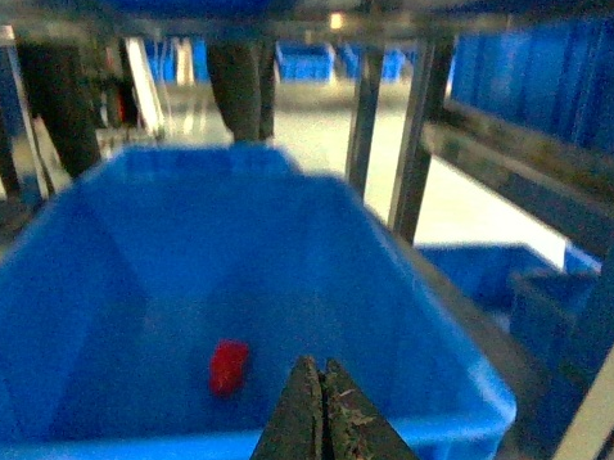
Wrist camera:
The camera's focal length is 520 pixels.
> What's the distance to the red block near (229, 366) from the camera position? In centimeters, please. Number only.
51.8
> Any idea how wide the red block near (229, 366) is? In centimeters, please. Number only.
3.8
